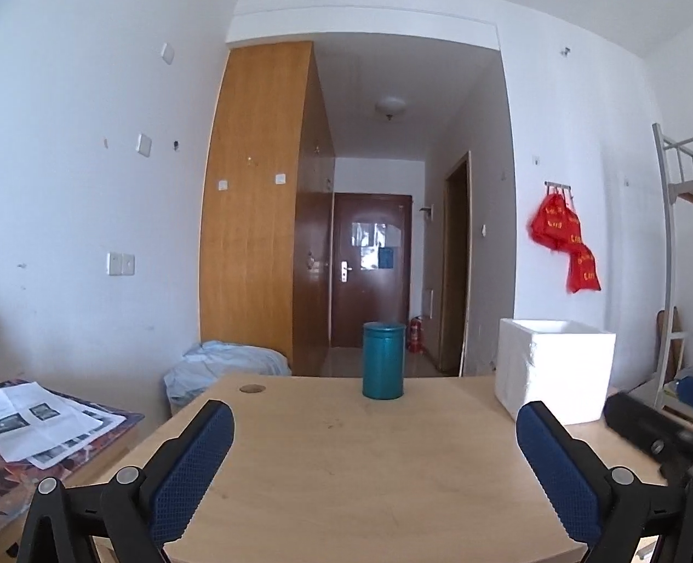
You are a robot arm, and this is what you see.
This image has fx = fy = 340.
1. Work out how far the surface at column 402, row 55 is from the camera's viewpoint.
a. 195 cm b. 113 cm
a
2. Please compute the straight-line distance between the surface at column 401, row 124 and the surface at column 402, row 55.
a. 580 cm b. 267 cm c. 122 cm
c
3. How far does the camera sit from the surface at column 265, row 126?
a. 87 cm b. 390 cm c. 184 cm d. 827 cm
c
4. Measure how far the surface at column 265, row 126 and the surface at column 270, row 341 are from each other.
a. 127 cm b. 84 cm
a
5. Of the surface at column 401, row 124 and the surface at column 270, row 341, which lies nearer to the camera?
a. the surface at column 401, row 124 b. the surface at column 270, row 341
b
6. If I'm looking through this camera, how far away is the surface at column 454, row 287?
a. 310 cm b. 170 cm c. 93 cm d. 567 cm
a
